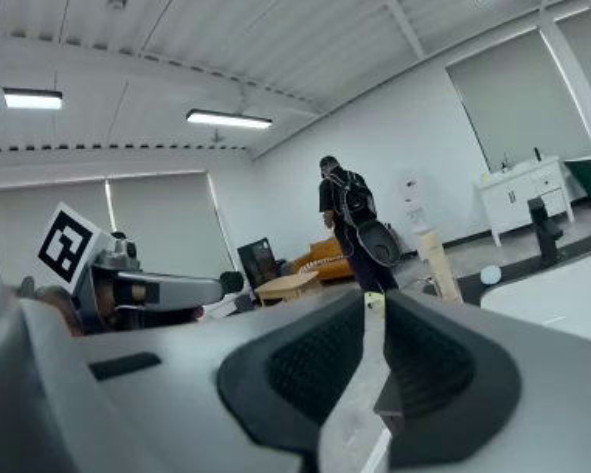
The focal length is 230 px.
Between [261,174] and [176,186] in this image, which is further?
[261,174]

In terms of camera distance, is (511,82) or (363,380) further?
(511,82)

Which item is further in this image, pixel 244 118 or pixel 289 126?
pixel 289 126

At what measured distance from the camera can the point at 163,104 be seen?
2.599 meters

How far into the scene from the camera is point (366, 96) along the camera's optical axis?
3.112m

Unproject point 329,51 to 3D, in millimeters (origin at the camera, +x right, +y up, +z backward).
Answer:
(267, 2137, -2210)

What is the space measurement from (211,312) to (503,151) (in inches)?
196.65

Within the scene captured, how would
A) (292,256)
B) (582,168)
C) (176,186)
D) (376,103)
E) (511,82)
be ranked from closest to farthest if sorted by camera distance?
1. (582,168)
2. (511,82)
3. (376,103)
4. (176,186)
5. (292,256)

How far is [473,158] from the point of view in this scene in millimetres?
2347

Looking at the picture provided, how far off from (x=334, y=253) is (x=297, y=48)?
10.478 feet

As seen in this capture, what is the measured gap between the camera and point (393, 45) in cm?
215.9

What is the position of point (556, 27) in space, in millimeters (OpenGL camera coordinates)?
(3183, 2606, -937)

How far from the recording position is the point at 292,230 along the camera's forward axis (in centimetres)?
485.2

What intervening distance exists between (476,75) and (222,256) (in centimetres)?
517.0

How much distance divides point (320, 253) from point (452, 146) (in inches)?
114.23

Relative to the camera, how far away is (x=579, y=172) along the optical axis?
128.3cm

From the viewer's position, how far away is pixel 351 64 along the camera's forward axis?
252.0 cm

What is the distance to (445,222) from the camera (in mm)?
2847

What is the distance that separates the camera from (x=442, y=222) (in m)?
2.876

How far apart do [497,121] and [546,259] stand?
2.915 meters

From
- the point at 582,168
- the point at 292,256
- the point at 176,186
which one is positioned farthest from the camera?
the point at 292,256

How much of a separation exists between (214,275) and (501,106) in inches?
209.39

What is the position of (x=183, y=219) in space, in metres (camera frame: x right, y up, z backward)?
(-1.937, 0.234, -4.176)
